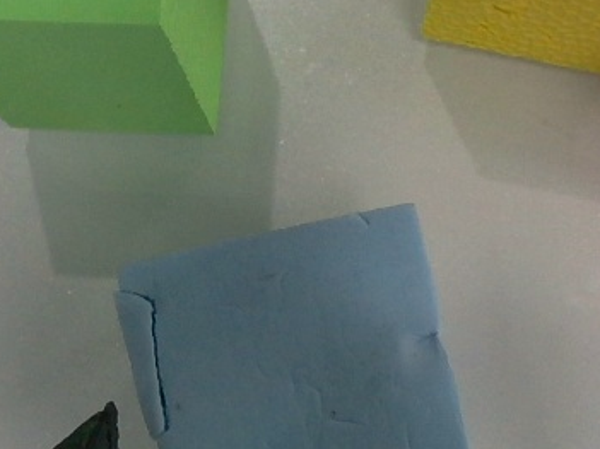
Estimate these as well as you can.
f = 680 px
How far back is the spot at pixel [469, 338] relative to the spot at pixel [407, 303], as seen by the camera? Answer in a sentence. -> From the camera, the spot at pixel [469, 338] is more distant than the spot at pixel [407, 303] by 0.065 m.
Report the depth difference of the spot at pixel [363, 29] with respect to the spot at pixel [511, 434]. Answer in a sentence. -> The additional distance from the camera to the spot at pixel [363, 29], beyond the spot at pixel [511, 434], is 0.033 m.
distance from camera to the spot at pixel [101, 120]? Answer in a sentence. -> Measured from the camera, the spot at pixel [101, 120] is 0.198 m away.
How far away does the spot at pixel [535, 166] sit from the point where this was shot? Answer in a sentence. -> The spot at pixel [535, 166] lies at roughly 0.204 m from the camera.
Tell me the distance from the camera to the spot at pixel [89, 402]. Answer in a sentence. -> The camera is separated from the spot at pixel [89, 402] by 0.193 m.
